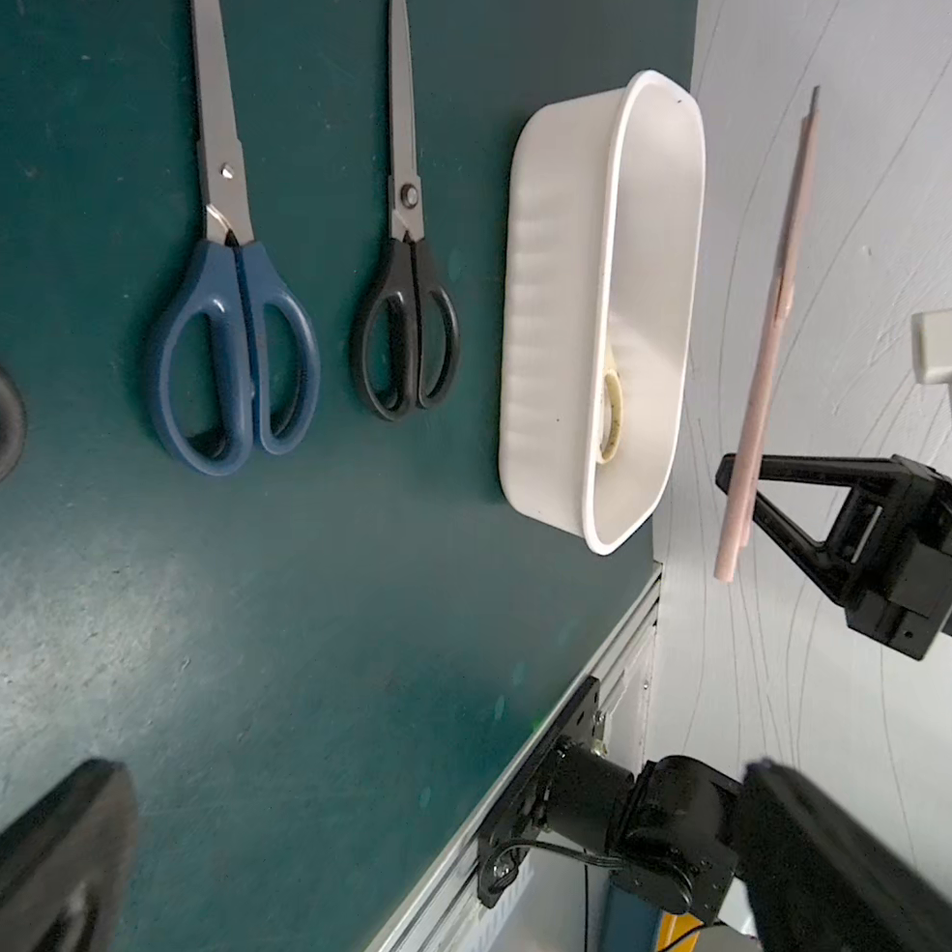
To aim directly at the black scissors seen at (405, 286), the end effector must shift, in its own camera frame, up.
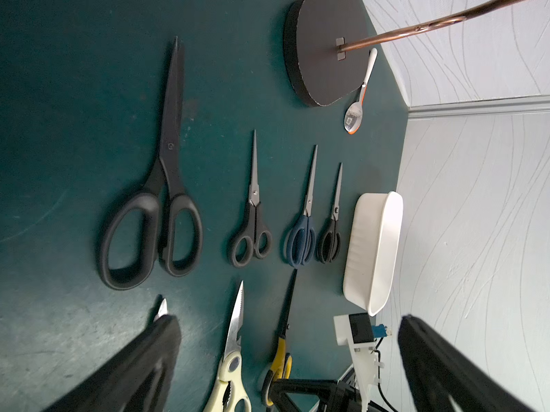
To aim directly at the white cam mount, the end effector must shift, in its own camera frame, down.
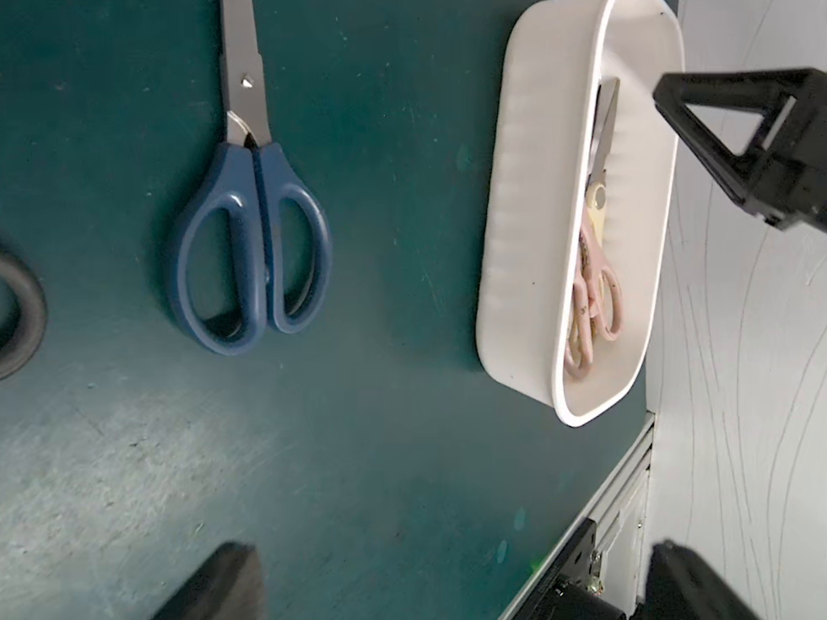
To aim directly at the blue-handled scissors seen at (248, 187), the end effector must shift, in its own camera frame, up.
